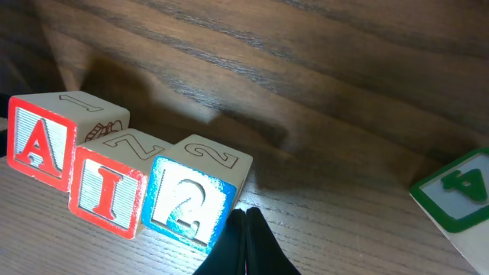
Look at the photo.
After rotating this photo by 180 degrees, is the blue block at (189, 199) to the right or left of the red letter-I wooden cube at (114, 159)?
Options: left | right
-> left
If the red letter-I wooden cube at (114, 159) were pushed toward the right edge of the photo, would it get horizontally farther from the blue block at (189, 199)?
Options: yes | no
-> no
